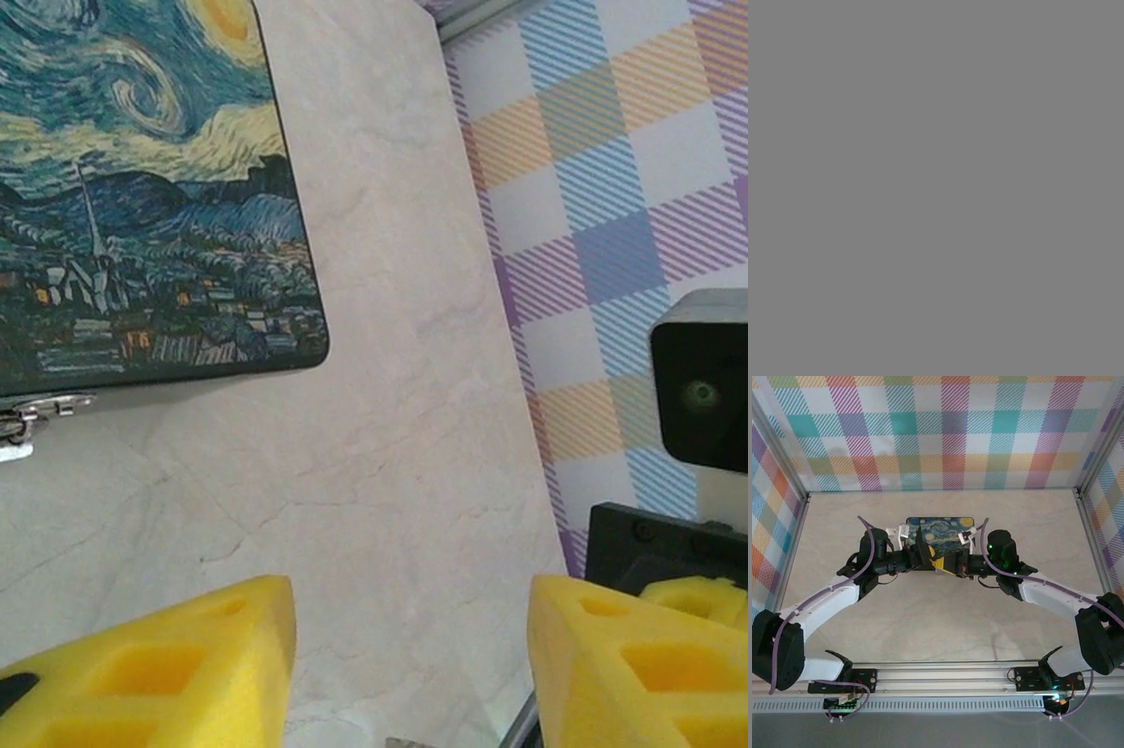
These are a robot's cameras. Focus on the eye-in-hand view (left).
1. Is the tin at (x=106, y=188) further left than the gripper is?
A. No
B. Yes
B
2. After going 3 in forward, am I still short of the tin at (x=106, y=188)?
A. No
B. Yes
B
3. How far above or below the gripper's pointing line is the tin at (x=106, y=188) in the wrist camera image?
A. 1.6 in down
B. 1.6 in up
B
